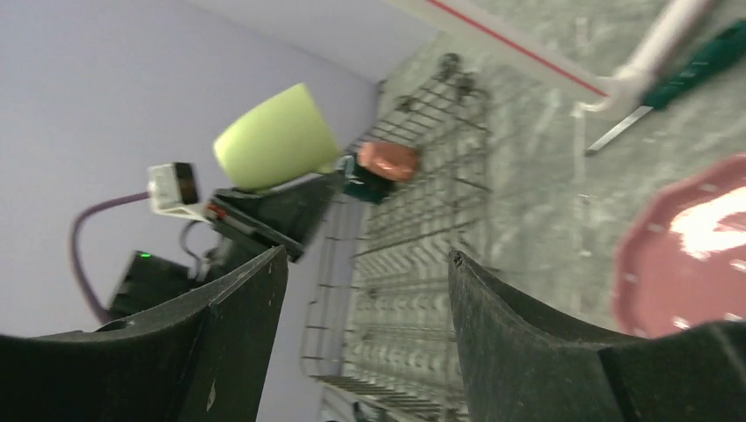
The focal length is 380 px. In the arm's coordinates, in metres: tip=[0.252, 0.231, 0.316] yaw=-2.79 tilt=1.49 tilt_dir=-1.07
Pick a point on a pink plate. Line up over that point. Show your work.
Pink plate: pixel (679, 263)
Going straight down, the gripper lands at: (735, 337)
Offset right in the picture: about 0.000 m
Offset up in the picture: about 0.050 m
Picture right, in the arm's axes = (cos(yaw), sin(yaw)) = (cos(-2.79), sin(-2.79)) = (-0.939, -0.344)
Picture up, in the arm's axes = (-sin(yaw), cos(yaw)) = (0.344, -0.939)
Move = offset right * picture right + offset up * picture up = 0.000 * (-0.939, -0.344) + 0.050 * (0.344, -0.939) = (0.017, -0.047) m
Goal = tip + move = (0.252, 0.231) + (0.017, -0.047) = (0.269, 0.184) m
Distance to move = sqrt(0.017^2 + (-0.047)^2) = 0.050 m
Already lined up (within 0.02 m)? 0.050 >= 0.02, so no
